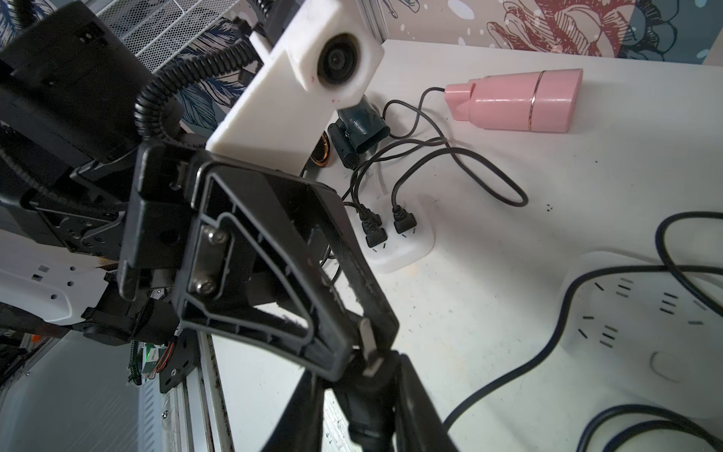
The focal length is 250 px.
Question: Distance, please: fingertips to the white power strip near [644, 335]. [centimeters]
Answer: 25.9

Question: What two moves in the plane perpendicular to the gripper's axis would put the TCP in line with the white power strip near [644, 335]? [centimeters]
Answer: right: 23.1 / down: 8.1

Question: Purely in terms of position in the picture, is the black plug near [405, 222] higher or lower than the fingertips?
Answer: higher

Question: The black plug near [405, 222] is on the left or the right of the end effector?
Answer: right

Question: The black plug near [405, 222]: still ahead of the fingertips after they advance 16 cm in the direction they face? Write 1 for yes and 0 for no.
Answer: 1

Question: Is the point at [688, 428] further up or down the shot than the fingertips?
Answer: down

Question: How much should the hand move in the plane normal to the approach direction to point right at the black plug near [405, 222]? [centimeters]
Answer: right: 5.5 / down: 5.4

